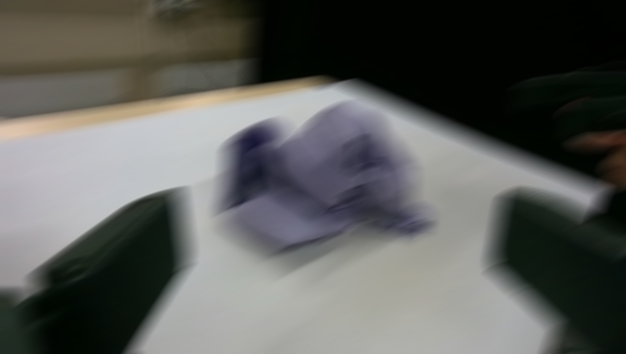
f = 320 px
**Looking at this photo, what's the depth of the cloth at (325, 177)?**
10.6 in

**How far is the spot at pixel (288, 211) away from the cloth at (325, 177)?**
1.7 in

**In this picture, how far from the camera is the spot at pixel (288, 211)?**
10.8 in

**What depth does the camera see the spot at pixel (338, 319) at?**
9.3 in

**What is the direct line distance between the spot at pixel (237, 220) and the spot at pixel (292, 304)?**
3.5 in

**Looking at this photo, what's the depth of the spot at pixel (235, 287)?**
9.7 in

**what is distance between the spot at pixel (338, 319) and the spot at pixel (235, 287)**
3.2 in

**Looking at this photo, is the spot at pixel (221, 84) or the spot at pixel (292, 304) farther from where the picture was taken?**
the spot at pixel (221, 84)

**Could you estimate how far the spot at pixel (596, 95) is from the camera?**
10.9 in

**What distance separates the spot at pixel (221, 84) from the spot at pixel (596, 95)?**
70.6 in

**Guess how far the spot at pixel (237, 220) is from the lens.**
11.2 in

